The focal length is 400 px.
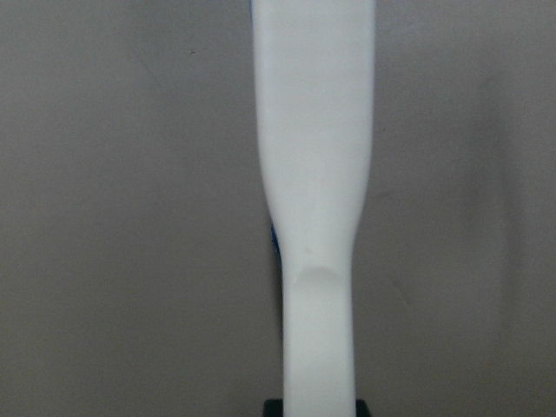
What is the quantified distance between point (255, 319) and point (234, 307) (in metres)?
0.017

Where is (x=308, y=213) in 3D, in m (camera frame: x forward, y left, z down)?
(0.116, -0.009, 0.002)

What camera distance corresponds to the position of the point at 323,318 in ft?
0.384

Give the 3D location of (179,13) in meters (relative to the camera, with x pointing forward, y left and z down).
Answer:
(0.261, 0.065, -0.126)

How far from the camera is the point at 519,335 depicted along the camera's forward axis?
0.833ft

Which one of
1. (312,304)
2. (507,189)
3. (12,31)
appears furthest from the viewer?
(12,31)

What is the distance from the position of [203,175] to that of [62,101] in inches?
4.36

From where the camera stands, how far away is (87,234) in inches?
11.04

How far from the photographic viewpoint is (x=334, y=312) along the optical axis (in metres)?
0.117

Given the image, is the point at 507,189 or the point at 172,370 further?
the point at 172,370

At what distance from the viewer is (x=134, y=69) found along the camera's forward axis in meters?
0.267

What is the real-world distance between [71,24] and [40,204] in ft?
0.410

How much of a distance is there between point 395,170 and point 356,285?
0.257 ft

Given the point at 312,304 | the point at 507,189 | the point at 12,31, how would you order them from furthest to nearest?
the point at 12,31, the point at 507,189, the point at 312,304

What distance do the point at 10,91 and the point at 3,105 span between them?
0.011 meters

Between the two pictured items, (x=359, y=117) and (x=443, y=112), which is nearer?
(x=359, y=117)

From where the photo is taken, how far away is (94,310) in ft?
0.934

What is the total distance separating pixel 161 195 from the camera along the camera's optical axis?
272 millimetres

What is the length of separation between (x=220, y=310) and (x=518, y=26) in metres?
0.259

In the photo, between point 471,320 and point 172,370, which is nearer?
point 471,320

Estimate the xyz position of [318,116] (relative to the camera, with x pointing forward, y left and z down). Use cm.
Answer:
(11.5, -1.1, -2.6)

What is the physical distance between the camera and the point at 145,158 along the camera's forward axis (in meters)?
0.272

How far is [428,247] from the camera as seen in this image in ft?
0.840
